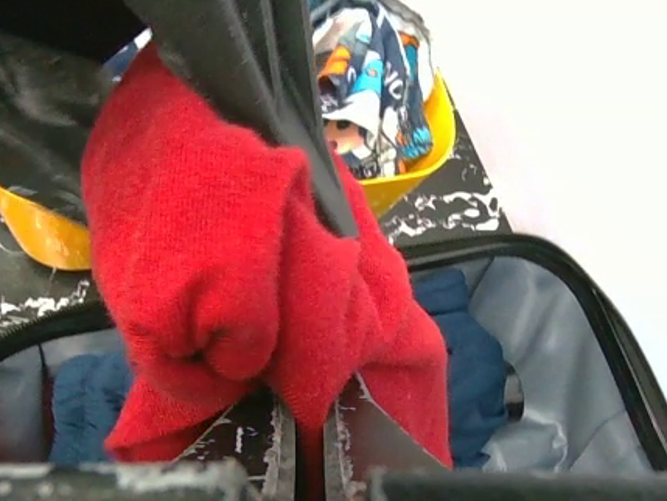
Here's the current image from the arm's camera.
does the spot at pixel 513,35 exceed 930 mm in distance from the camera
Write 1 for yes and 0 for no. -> 0
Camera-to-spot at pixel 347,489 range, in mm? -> around 67 mm
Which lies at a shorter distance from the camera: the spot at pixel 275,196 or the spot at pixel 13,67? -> the spot at pixel 275,196
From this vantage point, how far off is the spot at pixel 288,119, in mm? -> around 136 mm
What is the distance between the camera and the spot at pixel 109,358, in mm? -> around 279 mm
